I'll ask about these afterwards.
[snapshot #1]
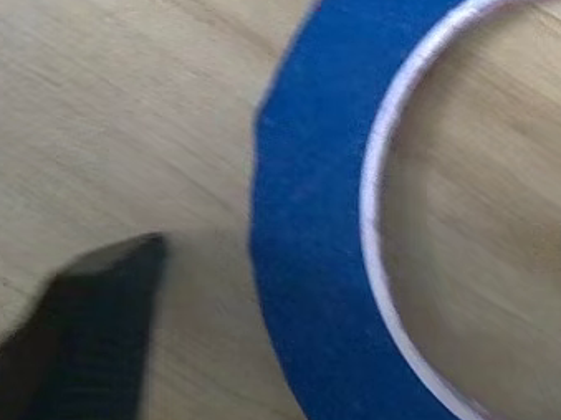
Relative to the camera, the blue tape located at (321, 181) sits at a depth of 4.3 inches.
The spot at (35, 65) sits 4.4 inches from the camera.
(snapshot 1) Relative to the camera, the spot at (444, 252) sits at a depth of 4.3 inches.
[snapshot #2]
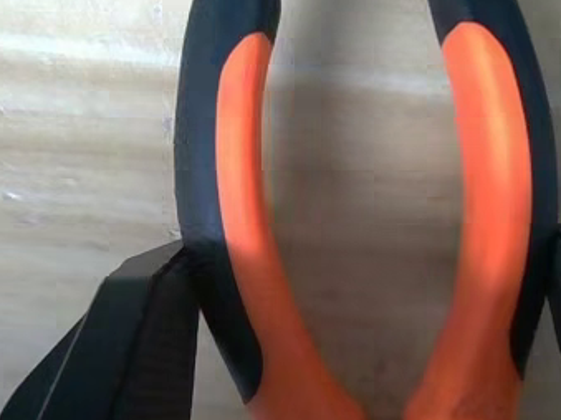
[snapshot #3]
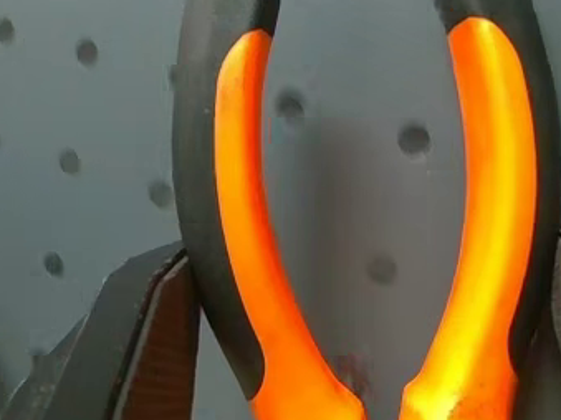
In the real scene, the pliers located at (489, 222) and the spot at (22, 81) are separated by 4.4 inches, point to point.
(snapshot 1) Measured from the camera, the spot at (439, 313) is 4.3 inches away.
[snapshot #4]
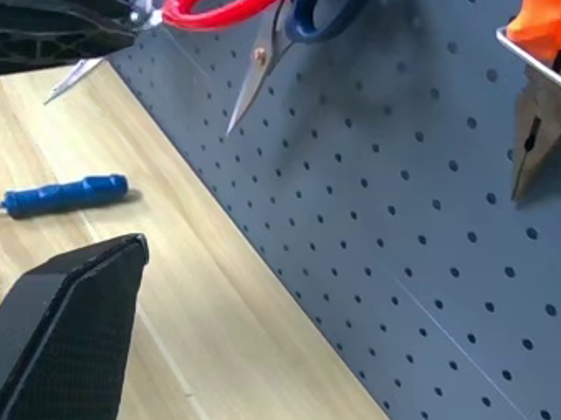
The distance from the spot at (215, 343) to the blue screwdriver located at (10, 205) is 7.3 inches.
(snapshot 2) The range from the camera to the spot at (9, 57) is 5.0 inches.
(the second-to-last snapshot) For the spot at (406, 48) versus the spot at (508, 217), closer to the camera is the spot at (508, 217).
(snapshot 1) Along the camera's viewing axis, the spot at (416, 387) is 4.2 inches out.
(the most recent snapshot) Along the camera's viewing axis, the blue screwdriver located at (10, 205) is 18.8 inches out.
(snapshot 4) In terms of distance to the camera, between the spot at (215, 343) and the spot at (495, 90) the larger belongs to the spot at (215, 343).
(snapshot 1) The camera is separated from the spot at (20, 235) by 4.4 inches.
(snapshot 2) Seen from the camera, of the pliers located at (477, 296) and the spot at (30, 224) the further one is the spot at (30, 224).
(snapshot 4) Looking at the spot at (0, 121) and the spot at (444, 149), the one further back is the spot at (0, 121).
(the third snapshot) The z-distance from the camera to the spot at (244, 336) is 3.5 inches.
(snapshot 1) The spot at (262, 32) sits 4.4 inches from the camera.
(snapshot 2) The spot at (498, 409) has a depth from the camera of 3.6 inches.
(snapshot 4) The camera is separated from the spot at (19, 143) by 21.5 inches.
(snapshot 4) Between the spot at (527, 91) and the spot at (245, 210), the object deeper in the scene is the spot at (245, 210).
